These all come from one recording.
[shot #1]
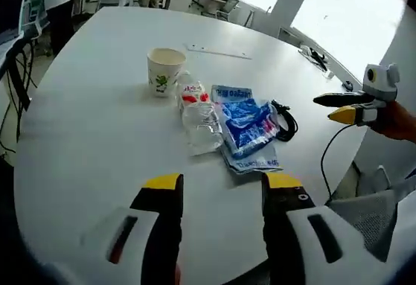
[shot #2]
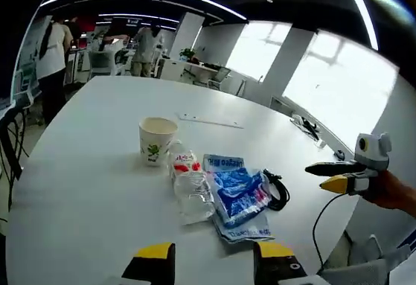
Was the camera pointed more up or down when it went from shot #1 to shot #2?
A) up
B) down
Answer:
A)
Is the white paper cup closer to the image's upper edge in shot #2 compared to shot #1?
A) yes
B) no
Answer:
B)
